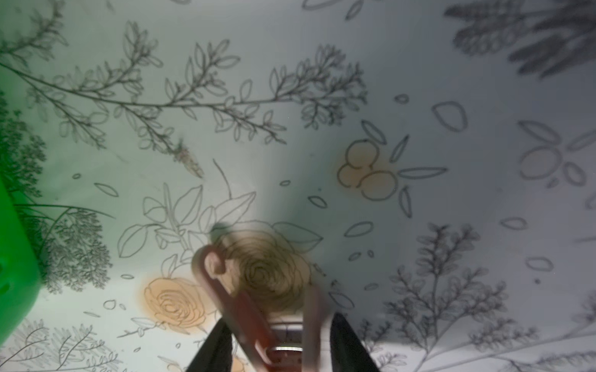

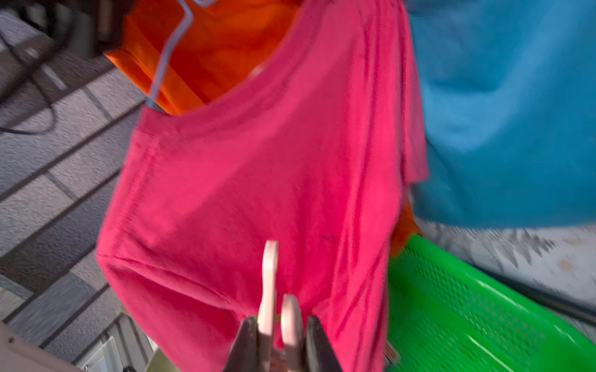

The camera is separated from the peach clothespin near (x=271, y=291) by 3.4 inches.
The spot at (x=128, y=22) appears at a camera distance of 6.6 inches.
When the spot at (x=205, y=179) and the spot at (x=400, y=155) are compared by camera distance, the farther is the spot at (x=400, y=155).
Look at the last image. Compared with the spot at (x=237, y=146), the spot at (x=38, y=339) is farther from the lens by 11.2 inches.
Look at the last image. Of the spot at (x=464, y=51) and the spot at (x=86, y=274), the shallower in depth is the spot at (x=464, y=51).
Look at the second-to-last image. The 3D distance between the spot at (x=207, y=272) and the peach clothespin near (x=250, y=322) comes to 1.0 inches.
